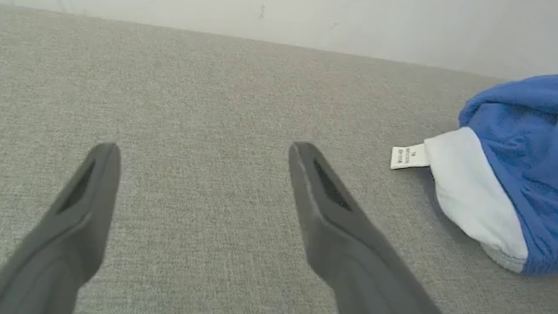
Of point (302, 299) and the tag at (409, 156), which one is farther from the camera?
Answer: The tag at (409, 156)
Please tell me the depth of point (169, 288) as seen from the camera. (in millimeters)
Answer: 191 millimetres
how far between the tag at (409, 156) and point (169, 288)
(in millimeters)
Answer: 184 millimetres
Out of point (372, 3) and point (220, 165), which one is the farther away?
Answer: Point (372, 3)
Distance from camera: which is greater, point (283, 121) or point (96, 131)?
Answer: Point (283, 121)
Between point (302, 299) and point (235, 215), how far is it in millimeters?
Answer: 51 millimetres
How much is the distance from point (283, 121) to point (220, 165) in millimeters?
Answer: 74 millimetres
How far off is point (235, 215) from whoever took this picture in millimeters?
Answer: 229 millimetres
